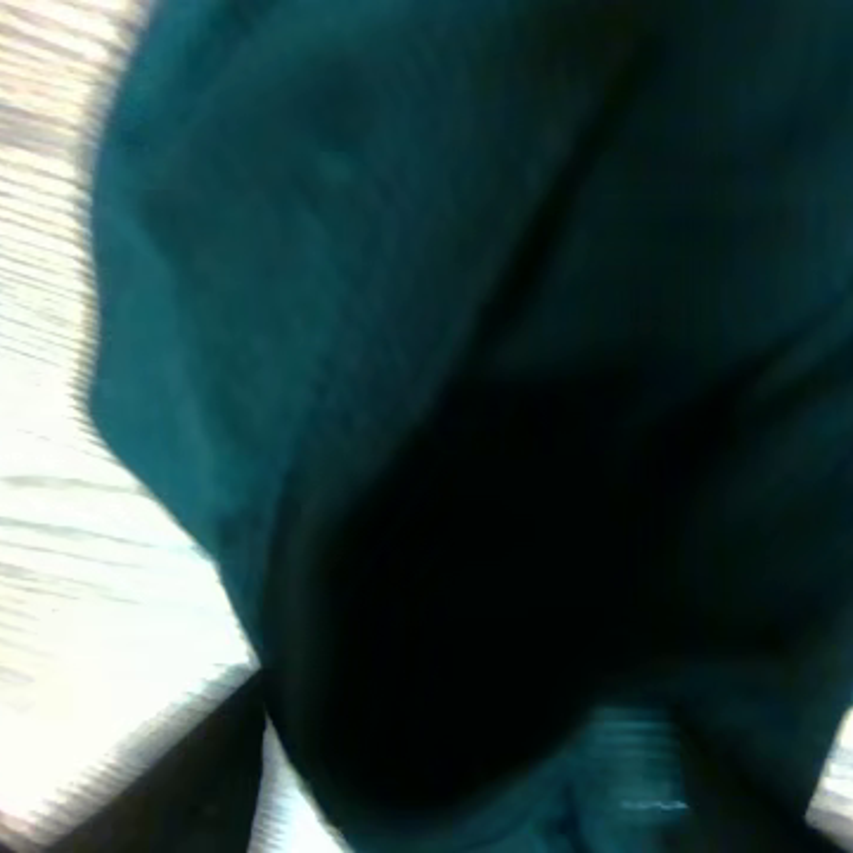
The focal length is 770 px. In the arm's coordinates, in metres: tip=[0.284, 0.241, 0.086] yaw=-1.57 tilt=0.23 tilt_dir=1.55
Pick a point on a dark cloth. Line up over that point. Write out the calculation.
Dark cloth: pixel (655, 366)
Where the gripper would land: (540, 418)
Error right in the image: about 0.024 m
Error up in the image: about 0.014 m
Image right, in the arm's axes = (cos(yaw), sin(yaw)) = (cos(-1.57), sin(-1.57)) = (0.001, -1.000)
Image up, in the arm's axes = (-sin(yaw), cos(yaw)) = (1.000, 0.001)
Move = error right * image right + error up * image up = 0.024 * (0.001, -1.000) + 0.014 * (1.000, 0.001) = (0.014, -0.024) m
Goal = tip + move = (0.284, 0.241) + (0.014, -0.024) = (0.298, 0.217) m
Length of the move = sqrt(0.014^2 + (-0.024)^2) = 0.028 m
Lined up to begin with (within 0.02 m)? 0.028 >= 0.02, so no
